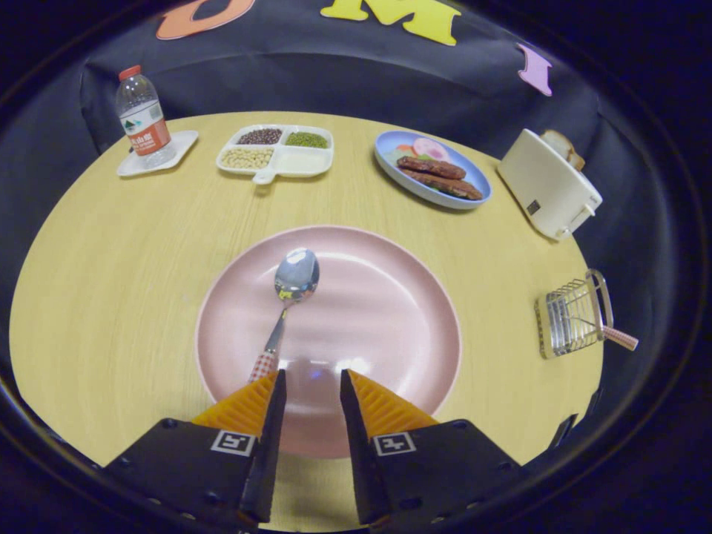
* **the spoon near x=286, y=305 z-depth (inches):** 7.5
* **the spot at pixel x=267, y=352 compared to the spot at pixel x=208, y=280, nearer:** spot at pixel x=267, y=352
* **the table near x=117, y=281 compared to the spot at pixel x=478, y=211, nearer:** table near x=117, y=281
